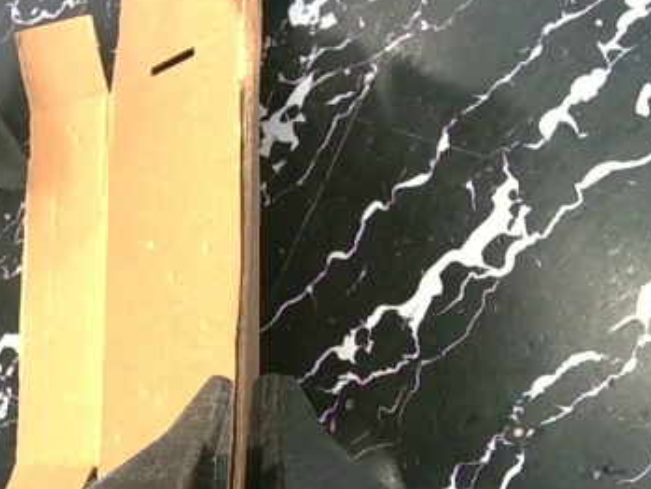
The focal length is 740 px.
[request] Tell me the distance between the camera and the point at (489, 213).
[reply] 26.5 cm
[request] Where along the depth axis is the point at (88, 163), counting from the camera?
[reply] 34.8 cm
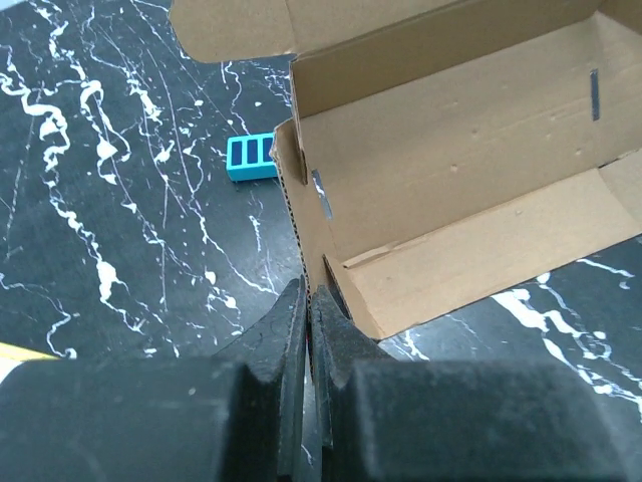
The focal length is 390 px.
[request] Tell me the distance between the camera and the point at (200, 346).
[reply] 22.4 cm
[request] Where along the depth axis is the point at (92, 160), counting from the camera?
[reply] 29.6 cm
